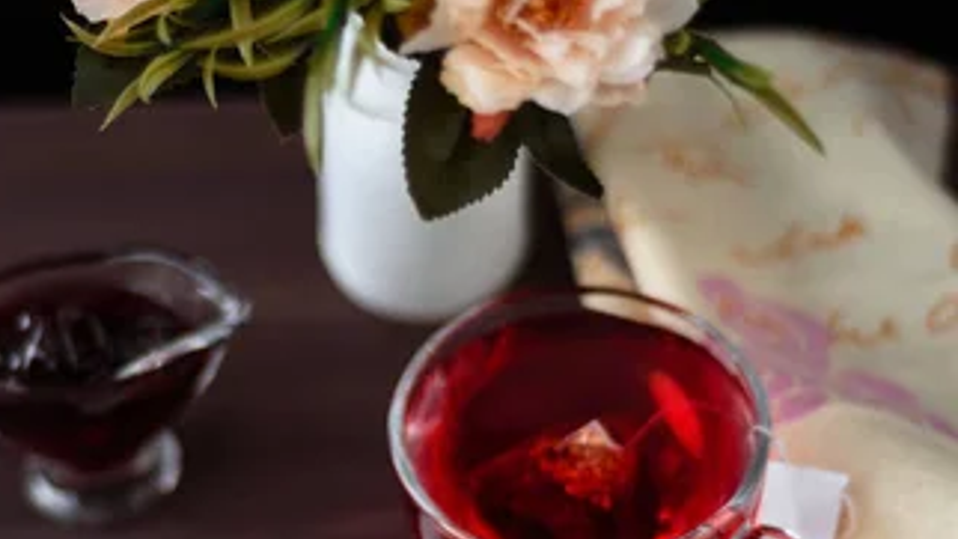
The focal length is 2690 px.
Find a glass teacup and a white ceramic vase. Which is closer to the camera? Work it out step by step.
Glass teacup: pixel (599, 477), depth ≈ 83.6 cm
White ceramic vase: pixel (388, 215), depth ≈ 93.4 cm
Depths: 83.6 < 93.4
Answer: glass teacup
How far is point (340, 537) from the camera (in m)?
0.90
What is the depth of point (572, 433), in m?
0.85
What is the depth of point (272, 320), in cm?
98.0
